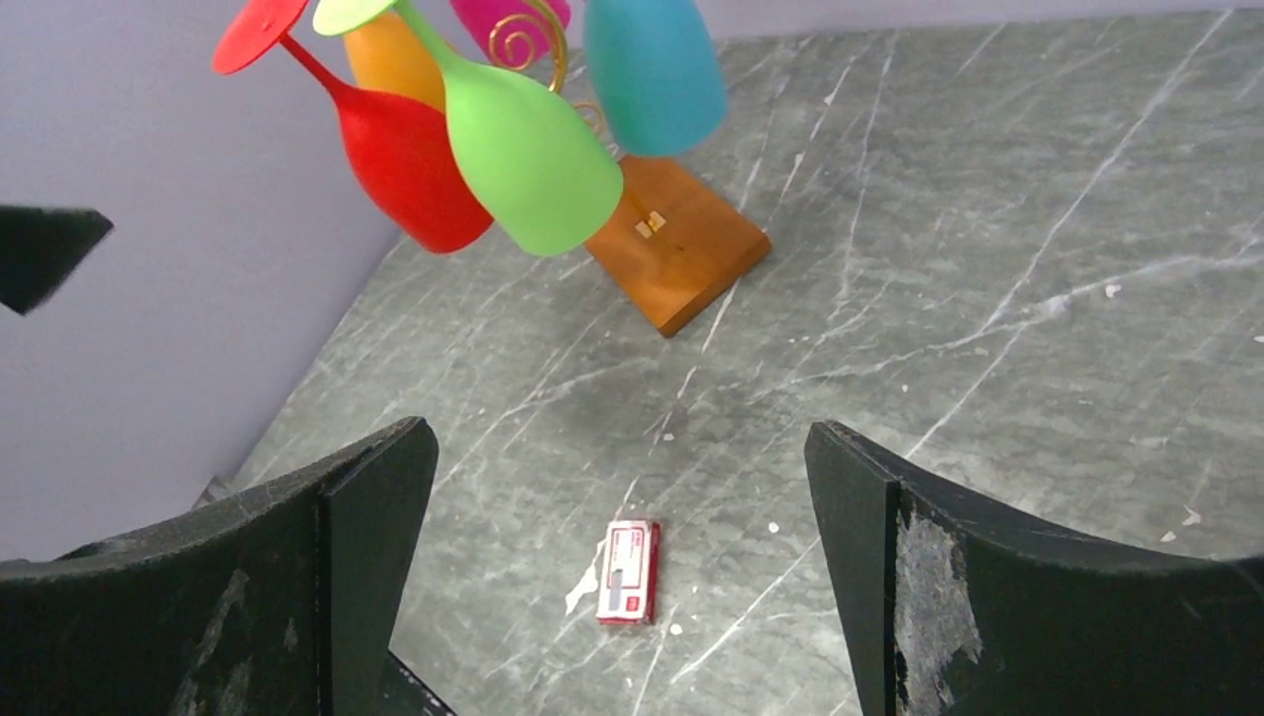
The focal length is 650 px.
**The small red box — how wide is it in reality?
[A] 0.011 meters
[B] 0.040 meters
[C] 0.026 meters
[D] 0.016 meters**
B

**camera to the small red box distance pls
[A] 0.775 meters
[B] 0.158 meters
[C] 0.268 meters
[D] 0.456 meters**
D

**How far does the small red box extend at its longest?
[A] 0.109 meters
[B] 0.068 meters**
B

